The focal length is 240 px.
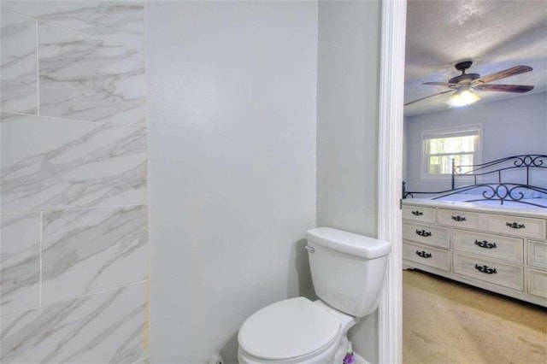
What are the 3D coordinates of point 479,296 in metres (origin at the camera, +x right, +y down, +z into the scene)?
(1.89, 1.06, 2.24)

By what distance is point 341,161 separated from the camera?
138 centimetres

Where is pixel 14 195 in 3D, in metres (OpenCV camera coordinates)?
(-0.92, 0.05, 0.86)

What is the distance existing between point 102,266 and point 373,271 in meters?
1.14

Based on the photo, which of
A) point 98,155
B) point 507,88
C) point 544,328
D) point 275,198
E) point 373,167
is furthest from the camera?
point 507,88

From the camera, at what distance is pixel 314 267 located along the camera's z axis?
130 centimetres

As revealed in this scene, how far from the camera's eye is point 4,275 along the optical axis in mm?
847

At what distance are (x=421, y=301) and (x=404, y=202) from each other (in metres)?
1.18

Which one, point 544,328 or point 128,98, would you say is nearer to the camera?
point 128,98

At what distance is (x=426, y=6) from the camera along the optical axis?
1689 millimetres

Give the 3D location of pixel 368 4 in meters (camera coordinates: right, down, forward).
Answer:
(0.48, -0.89, 1.23)

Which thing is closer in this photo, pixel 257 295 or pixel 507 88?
pixel 257 295

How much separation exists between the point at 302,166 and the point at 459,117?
3.99 m

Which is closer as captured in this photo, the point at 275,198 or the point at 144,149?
the point at 144,149

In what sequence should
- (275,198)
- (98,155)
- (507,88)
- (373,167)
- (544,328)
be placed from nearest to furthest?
(98,155), (373,167), (275,198), (544,328), (507,88)

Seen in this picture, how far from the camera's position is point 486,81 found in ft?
7.67

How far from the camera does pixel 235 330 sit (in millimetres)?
1304

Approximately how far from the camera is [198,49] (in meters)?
1.18

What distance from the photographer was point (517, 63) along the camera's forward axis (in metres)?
2.57

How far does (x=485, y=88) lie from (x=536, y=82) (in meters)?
1.16

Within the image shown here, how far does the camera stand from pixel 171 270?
1133 mm

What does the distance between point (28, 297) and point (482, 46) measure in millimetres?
3499

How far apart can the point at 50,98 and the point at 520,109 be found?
5.03 meters
